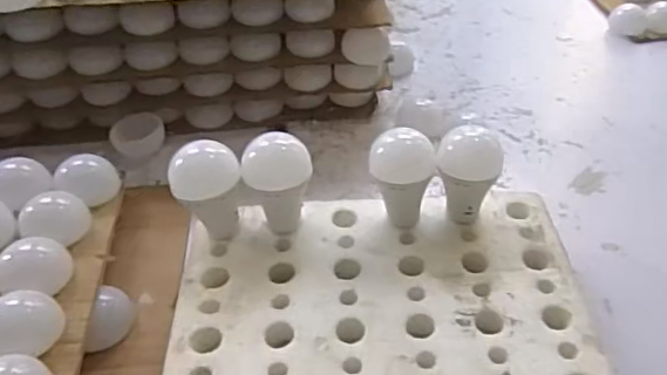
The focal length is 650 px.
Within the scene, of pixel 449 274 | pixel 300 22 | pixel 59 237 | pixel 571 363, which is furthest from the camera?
pixel 300 22

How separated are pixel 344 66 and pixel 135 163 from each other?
30.2cm

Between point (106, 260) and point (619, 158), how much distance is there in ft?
2.13

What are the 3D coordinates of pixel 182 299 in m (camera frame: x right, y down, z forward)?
(-0.135, 0.102, 0.619)

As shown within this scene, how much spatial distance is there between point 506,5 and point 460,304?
797mm

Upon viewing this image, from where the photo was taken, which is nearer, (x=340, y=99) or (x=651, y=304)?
(x=651, y=304)

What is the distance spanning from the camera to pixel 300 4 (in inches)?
33.40

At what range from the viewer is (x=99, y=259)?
69.0 centimetres

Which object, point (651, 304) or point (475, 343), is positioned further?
point (651, 304)

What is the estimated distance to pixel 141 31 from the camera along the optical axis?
33.92 inches

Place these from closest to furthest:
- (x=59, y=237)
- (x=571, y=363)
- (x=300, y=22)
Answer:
(x=571, y=363) < (x=59, y=237) < (x=300, y=22)

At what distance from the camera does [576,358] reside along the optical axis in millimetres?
546

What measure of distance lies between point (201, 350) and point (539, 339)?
0.29 m

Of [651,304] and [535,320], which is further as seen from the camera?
[651,304]

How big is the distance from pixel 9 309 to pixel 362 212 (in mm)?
333

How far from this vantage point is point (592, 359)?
1.781 ft

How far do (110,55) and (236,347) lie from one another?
480 millimetres

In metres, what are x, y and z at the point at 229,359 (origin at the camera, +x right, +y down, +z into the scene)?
(-0.085, 0.143, 0.562)

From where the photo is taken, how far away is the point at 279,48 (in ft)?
2.93

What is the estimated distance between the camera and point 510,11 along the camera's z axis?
1.19 m

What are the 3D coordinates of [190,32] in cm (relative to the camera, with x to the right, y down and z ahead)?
(-18.2, -20.3, 87.2)

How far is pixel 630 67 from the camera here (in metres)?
1.04

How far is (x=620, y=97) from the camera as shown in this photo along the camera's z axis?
3.197 feet
